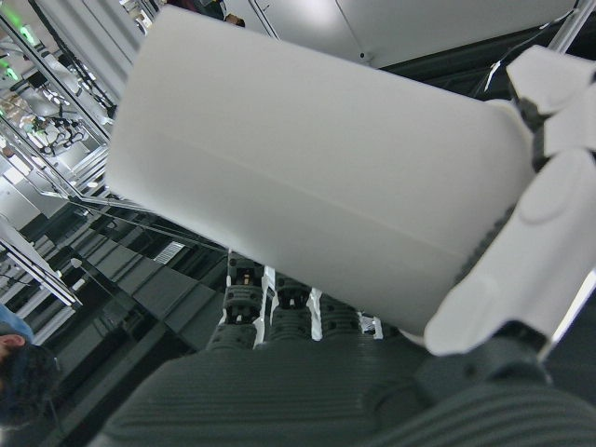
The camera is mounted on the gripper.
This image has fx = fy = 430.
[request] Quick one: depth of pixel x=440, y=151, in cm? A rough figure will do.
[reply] 10 centimetres
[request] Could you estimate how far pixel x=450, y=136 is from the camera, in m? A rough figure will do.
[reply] 0.10 metres
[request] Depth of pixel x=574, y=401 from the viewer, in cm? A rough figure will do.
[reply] 7 centimetres
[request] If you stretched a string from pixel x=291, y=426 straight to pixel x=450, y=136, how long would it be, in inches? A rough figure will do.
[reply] 3 inches
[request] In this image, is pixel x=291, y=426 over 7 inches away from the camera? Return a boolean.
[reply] False
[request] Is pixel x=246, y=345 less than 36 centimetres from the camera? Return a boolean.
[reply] True
